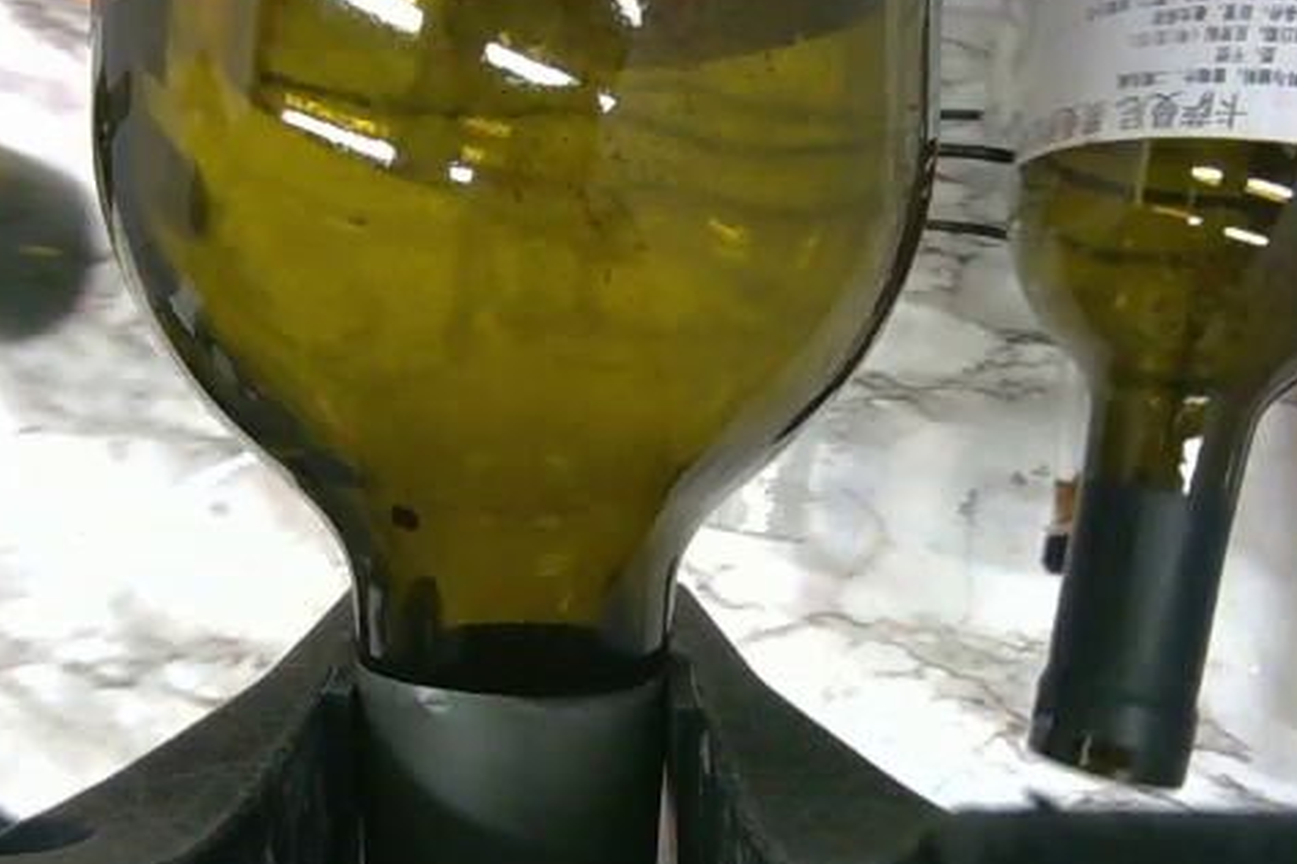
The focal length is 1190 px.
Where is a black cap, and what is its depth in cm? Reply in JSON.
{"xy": [1111, 725], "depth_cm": 22.4}
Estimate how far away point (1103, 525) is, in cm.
23.1
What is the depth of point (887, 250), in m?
0.103
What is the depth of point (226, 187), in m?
0.092
